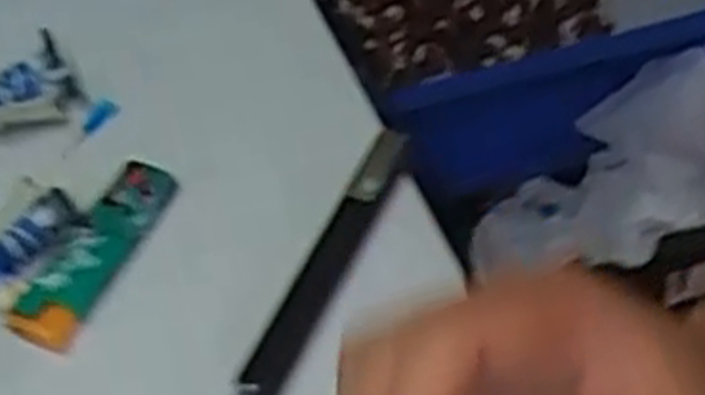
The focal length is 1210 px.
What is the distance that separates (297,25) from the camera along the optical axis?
0.724m

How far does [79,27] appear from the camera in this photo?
61.5 centimetres

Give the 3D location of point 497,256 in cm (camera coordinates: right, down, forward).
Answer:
(11.4, 4.6, 94.5)

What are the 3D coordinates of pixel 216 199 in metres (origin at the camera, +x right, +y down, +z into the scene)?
(-0.093, 0.001, 0.840)

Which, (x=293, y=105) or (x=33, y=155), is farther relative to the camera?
(x=293, y=105)

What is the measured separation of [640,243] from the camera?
2.973ft

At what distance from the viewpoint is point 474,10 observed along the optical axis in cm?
108.3

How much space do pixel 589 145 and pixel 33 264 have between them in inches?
23.50

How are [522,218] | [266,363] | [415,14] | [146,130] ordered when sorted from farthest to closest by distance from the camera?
[415,14]
[522,218]
[146,130]
[266,363]

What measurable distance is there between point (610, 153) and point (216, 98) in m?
0.347

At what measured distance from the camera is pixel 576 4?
1.066 metres

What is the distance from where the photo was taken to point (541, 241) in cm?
93.1

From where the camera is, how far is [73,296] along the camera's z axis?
41.9 cm

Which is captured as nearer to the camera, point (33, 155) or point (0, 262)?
point (0, 262)

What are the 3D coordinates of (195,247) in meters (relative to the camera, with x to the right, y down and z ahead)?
(-0.112, 0.036, 0.870)

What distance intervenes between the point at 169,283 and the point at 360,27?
31.9 centimetres

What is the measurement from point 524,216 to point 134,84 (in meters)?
0.375

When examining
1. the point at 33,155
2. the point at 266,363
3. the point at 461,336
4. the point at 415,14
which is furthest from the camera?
the point at 415,14

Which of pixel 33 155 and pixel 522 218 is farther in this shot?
pixel 522 218

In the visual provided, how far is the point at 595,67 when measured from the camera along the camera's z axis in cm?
89.5

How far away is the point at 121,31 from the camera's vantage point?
2.101 ft

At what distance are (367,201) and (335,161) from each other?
437 mm

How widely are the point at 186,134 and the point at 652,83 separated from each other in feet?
1.164
